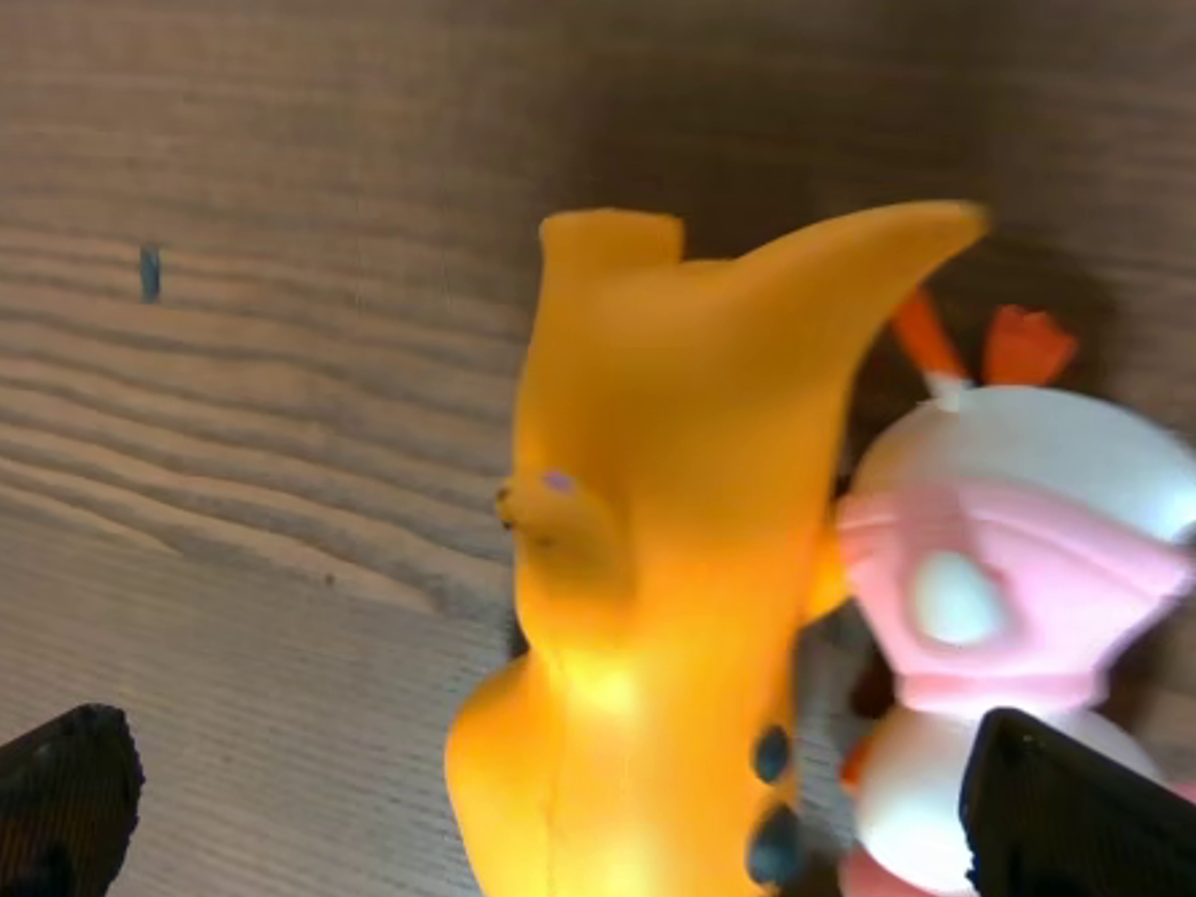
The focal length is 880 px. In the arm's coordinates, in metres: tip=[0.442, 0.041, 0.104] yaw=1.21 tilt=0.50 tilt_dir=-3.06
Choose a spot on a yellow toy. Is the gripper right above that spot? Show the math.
Yellow toy: at (620, 777)
Spot straight below the gripper: (595, 656)
Error right in the image ≈ 0.004 m
Error up in the image ≈ -0.021 m
Image right, in the arm's axes = (cos(yaw), sin(yaw)) = (cos(1.21), sin(1.21)) = (0.353, 0.936)
Image up, in the arm's axes = (-sin(yaw), cos(yaw)) = (-0.936, 0.353)
Move = error right · image right + error up · image up = 0.004 · (0.353, 0.936) + (-0.021) · (-0.936, 0.353) = (0.021, -0.004) m
New position = tip + move = (0.442, 0.041) + (0.021, -0.004) = (0.463, 0.037) m
Distance to move = √(0.021² + (-0.004)²) = 0.021 m
Lined up (within 0.02 m)? 0.021 ≥ 0.02, so no
